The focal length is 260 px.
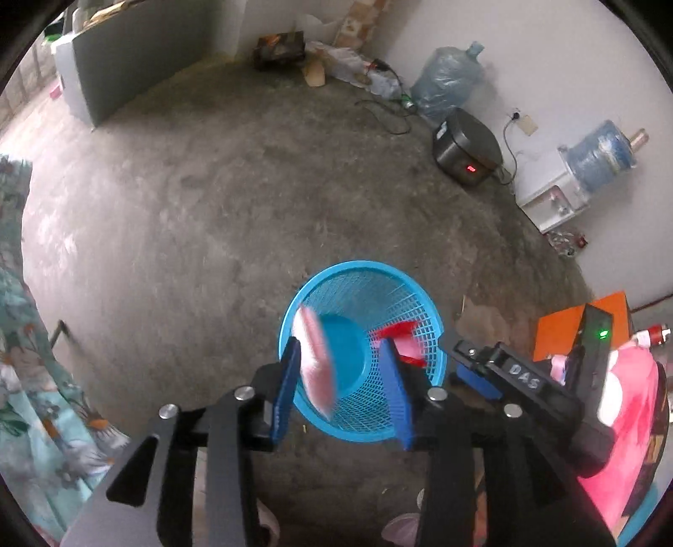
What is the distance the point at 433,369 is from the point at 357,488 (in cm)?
36.0

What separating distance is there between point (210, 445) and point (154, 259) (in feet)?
1.807

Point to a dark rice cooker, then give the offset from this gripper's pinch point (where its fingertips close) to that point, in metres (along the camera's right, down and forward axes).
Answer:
[467,153], offset (0.441, -0.472, 0.582)

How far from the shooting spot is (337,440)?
47.8cm

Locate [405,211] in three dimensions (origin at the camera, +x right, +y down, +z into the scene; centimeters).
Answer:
(20.1, -21.0, 72.0)

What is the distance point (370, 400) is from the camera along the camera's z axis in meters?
0.438

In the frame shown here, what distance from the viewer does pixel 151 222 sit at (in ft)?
1.559

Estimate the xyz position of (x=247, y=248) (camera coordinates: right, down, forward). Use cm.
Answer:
(-19.4, -7.5, 53.6)

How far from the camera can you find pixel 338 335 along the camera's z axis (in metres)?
0.544

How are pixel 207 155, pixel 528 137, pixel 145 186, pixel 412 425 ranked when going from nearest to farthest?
pixel 412 425 < pixel 145 186 < pixel 207 155 < pixel 528 137

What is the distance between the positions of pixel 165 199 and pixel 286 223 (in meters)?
0.314

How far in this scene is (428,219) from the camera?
744 millimetres

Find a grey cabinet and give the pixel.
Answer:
[125, 58]

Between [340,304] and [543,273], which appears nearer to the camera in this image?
[340,304]

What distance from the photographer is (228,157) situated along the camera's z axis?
58.7 centimetres

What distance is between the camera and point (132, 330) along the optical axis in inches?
15.91

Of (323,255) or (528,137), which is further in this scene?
(528,137)

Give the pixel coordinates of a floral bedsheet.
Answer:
[25,396]

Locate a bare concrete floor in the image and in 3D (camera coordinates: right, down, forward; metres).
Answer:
(202, 219), at (-0.306, -0.145, 0.520)

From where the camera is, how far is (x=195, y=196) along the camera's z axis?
1.737 ft

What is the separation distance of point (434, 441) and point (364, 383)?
0.473 metres
